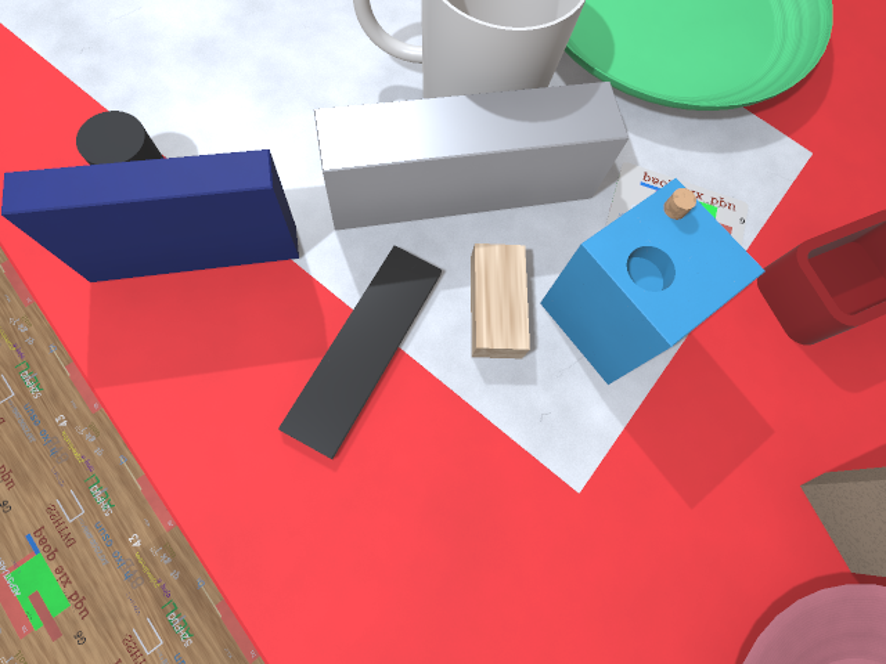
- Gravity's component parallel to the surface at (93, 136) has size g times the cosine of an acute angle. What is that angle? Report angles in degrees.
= 90
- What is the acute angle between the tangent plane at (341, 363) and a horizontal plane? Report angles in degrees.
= 0
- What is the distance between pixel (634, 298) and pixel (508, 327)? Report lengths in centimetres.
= 7.3
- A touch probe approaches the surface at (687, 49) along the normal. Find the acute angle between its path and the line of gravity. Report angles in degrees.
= 0
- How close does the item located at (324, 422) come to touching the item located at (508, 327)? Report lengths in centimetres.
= 1.8
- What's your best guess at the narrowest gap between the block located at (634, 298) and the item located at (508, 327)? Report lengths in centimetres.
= 1.2
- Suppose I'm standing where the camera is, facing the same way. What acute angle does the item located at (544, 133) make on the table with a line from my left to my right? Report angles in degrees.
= 11
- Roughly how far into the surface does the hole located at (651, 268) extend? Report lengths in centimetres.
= 1.2
